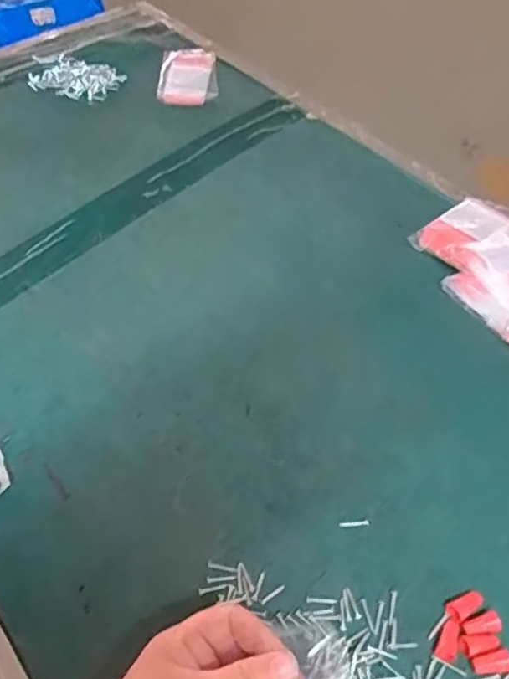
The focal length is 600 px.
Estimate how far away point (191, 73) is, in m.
0.774
